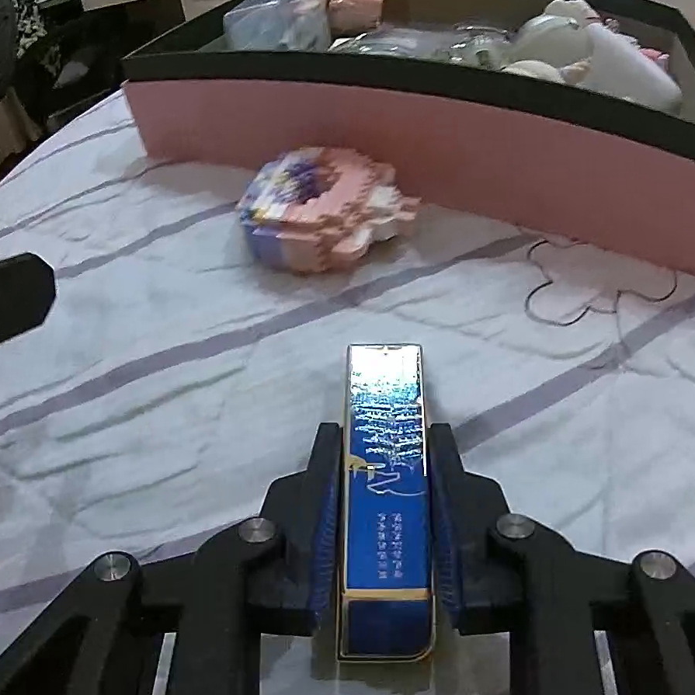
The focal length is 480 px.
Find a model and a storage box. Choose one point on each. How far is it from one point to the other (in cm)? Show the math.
Model: pixel (324, 218), depth ≈ 14.9 cm
Storage box: pixel (467, 152), depth ≈ 16.1 cm
Difference across the image ≈ 5.5 cm
Depth difference = 16.1 − 14.9 = 1.2 cm
Straight-line distance = √(difference across the image² + depth difference²) = √(5.5² + 1.2²) = 5.6 cm
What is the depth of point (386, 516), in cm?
9.0
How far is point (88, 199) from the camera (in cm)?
20.0
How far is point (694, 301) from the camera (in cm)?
14.5
